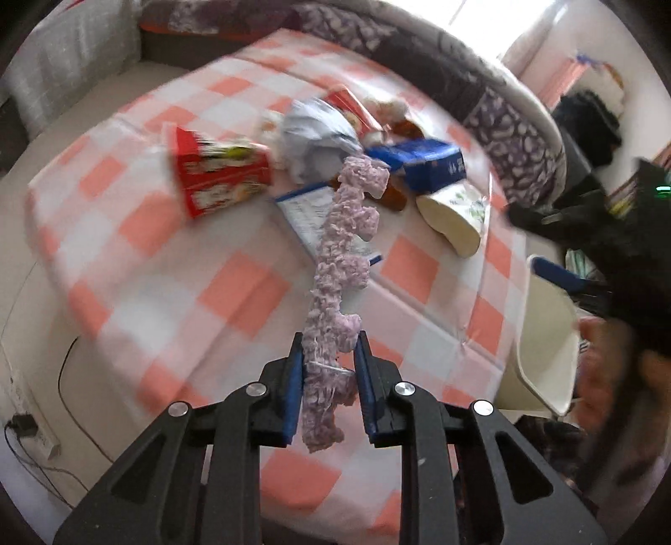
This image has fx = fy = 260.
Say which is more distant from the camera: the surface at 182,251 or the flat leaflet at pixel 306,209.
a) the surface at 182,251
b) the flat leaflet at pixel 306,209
b
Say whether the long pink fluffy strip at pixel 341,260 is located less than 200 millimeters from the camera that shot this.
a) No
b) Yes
b
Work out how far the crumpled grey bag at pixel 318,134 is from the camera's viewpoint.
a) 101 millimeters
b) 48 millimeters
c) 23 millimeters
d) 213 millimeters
d
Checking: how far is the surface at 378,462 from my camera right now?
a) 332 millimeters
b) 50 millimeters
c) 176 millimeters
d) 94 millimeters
c
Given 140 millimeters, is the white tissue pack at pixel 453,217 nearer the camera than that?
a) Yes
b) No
b
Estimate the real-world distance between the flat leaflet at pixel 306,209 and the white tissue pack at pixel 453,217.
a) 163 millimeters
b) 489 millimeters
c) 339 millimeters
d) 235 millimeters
a
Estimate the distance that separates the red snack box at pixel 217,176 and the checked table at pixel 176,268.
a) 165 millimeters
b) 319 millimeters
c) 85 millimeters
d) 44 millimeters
c
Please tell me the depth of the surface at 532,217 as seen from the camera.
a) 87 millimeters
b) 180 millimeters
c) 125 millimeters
c
